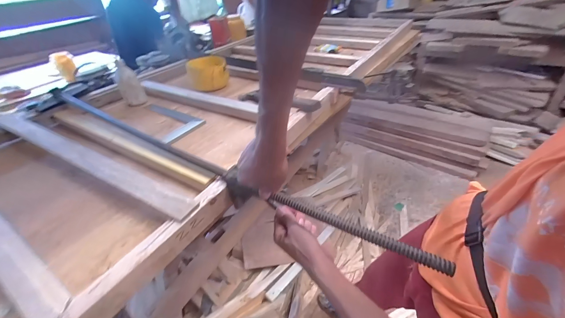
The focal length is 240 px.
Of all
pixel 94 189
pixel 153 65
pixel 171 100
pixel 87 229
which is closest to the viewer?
pixel 87 229

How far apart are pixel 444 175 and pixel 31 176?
8.070 ft

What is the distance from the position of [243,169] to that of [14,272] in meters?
0.368

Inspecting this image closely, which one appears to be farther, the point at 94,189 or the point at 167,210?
the point at 94,189

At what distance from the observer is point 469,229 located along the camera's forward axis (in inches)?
16.18

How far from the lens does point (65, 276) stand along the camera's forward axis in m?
0.396

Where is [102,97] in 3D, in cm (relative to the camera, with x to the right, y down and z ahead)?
(-70.5, -23.9, 94.7)

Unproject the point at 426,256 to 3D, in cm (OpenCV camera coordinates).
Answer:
(18.4, 12.5, 31.0)

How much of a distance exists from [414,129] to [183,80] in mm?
1841

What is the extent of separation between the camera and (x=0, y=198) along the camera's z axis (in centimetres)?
56.8

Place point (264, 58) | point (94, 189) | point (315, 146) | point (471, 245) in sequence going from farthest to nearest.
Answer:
point (315, 146)
point (94, 189)
point (471, 245)
point (264, 58)

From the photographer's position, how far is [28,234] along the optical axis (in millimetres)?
489

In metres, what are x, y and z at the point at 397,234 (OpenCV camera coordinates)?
(0.776, 0.510, 1.637)

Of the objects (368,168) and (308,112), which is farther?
(368,168)

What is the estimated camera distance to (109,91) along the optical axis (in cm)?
95.2

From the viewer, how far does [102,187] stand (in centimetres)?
55.6

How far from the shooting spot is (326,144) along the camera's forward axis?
212.9 centimetres

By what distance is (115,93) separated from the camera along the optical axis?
963 mm

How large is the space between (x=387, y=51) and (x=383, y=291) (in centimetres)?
113.2

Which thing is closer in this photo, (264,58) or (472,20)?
(264,58)

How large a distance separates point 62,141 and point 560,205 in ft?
2.911

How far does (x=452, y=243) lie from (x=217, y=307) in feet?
3.560

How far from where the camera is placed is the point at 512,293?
26.0 centimetres
